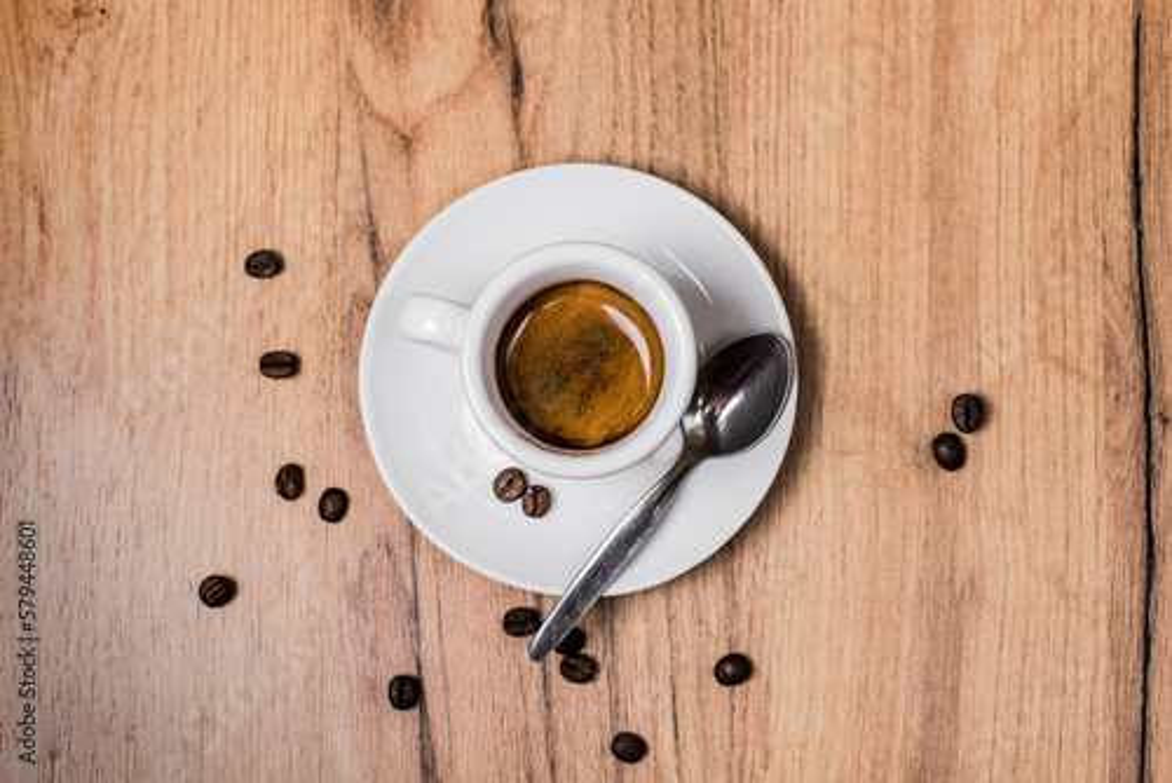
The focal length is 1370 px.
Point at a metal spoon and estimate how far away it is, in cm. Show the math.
Location: (709, 432)
Edge pixels: (530, 657), (784, 338)
Apparent size = √((784 - 530)² + (657 - 338)²) = 408 px
Real size ≈ 11.1 cm
Distance from the camera = focal length × real size / apparent size = 1370 × 11.1 / 408 = 37.3 cm
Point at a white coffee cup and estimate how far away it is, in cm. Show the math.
Location: (507, 301)
Edge pixels: (399, 315), (694, 380)
Apparent size = √((694 - 399)² + (380 - 315)²) = 302 px
Real size ≈ 7.8 cm
Distance from the camera = focal length × real size / apparent size = 1370 × 7.8 / 302 = 35.4 cm
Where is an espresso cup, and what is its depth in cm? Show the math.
Location: (568, 357)
Edge pixels: (401, 312), (690, 390)
Apparent size = √((690 - 401)² + (390 - 312)²) = 299 px
Real size ≈ 8.1 cm
Distance from the camera = focal length × real size / apparent size = 1370 × 8.1 / 299 = 37.1 cm
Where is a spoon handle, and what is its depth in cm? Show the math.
Location: (610, 559)
Edge pixels: (530, 657), (692, 453)
Apparent size = √((692 - 530)² + (657 - 453)²) = 260 px
Real size ≈ 7.1 cm
Distance from the camera = focal length × real size / apparent size = 1370 × 7.1 / 260 = 37.4 cm
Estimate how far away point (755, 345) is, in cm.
37.2
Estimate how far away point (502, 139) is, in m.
0.405
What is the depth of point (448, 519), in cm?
38.1
